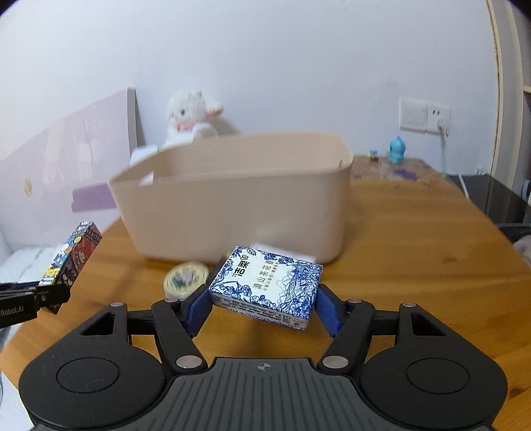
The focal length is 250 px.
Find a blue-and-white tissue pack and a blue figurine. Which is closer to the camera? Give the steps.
Blue-and-white tissue pack: at (267, 287), depth ≈ 13.1 cm
Blue figurine: at (397, 150), depth ≈ 55.5 cm
Compare the depths: 13.1 < 55.5
Closer to the camera: blue-and-white tissue pack
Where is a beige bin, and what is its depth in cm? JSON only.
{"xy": [232, 196], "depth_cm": 22.1}
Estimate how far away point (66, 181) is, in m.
0.722
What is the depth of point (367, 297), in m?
0.230
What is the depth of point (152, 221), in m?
0.259
